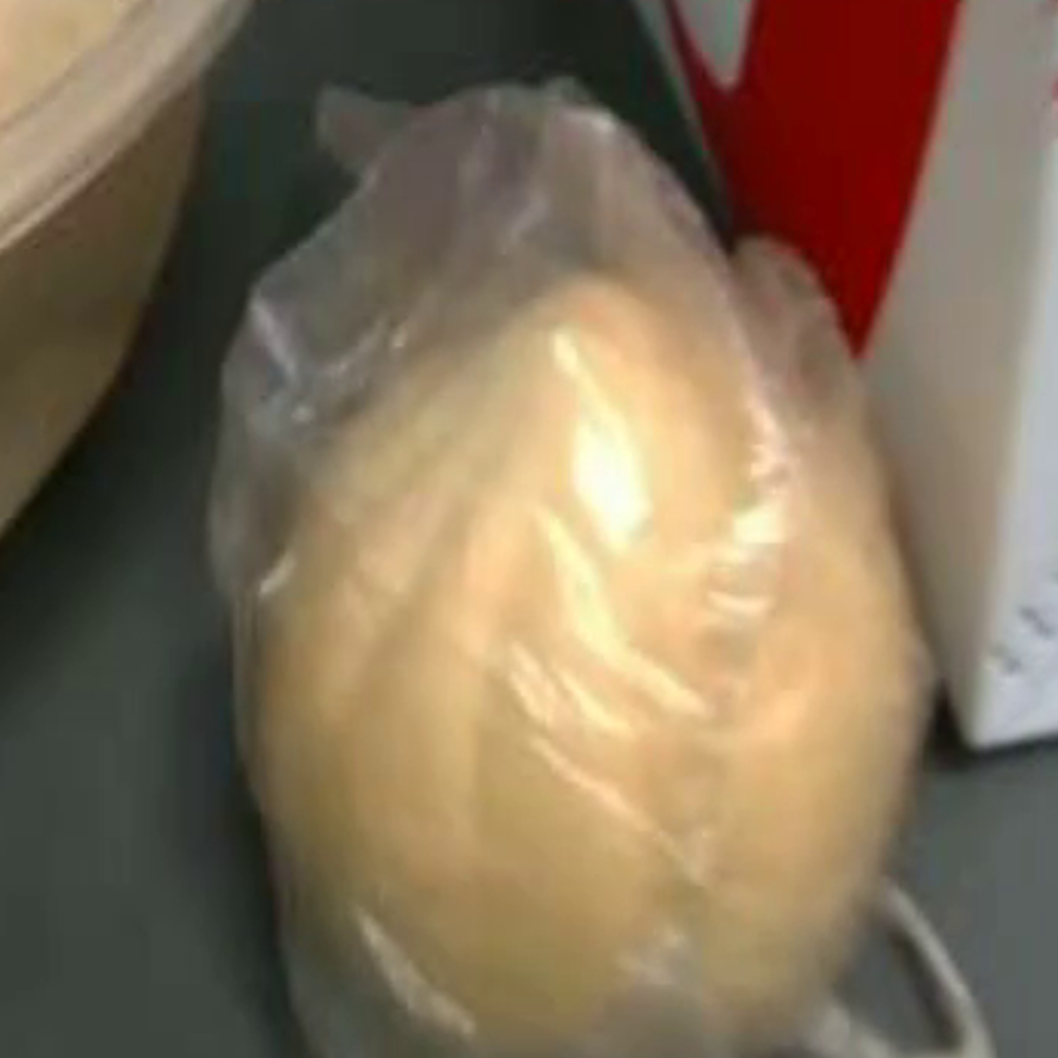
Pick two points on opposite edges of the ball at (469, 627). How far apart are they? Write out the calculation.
Actual size ≈ 7.3 cm
Opposite edges: (230, 668), (901, 554)
Size in the image = √((901 - 230)² + (668 - 554)²) = 681 px
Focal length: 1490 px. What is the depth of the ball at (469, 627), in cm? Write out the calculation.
Distance = focal length × actual size / size in the image = 1490 × 7.3 / 681 = 16.0 cm
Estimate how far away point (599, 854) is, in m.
0.143
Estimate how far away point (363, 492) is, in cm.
15.8
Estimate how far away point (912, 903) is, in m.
0.170
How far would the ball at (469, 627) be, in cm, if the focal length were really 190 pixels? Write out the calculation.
Distance = focal length × actual size / size in the image = 190 × 7.3 / 681 = 2.0 cm
